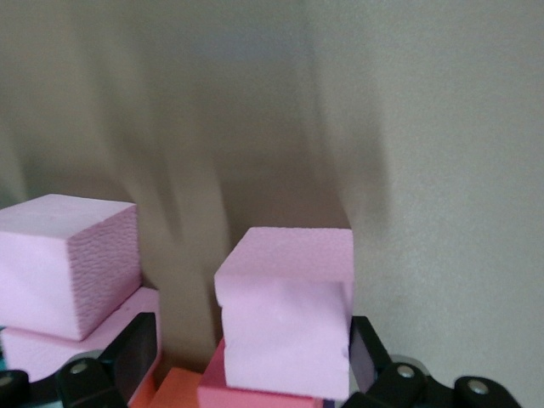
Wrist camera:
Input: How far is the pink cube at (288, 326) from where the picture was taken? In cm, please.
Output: It's about 14.1cm away.
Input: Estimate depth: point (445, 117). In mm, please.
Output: Somewhere near 161mm.
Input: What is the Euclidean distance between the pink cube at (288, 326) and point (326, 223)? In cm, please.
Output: The distance is about 6.8cm.
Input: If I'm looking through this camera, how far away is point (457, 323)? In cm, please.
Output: 19.1cm, roughly.
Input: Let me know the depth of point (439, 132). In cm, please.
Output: The depth is 16.3cm.
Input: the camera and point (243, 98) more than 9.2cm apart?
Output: Yes.
